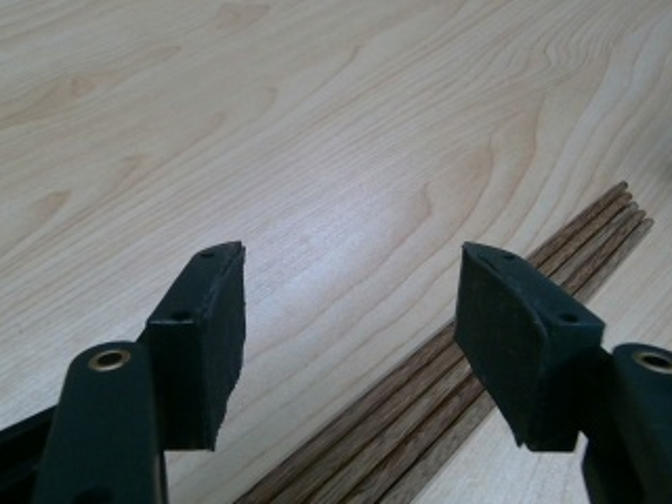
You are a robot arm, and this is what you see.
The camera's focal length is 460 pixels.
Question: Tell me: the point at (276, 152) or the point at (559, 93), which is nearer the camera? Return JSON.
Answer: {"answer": "point at (276, 152)"}

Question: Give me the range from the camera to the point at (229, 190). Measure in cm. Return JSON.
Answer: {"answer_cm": 20.4}

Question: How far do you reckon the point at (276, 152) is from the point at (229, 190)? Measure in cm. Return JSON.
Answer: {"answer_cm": 3.2}

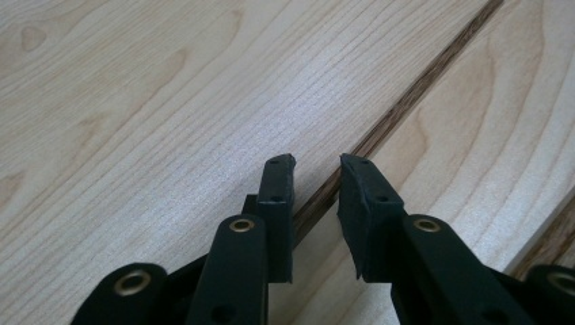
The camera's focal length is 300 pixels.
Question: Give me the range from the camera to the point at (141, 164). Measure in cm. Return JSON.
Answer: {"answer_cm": 11.7}

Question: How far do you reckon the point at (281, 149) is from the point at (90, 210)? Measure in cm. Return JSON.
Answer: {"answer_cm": 7.7}

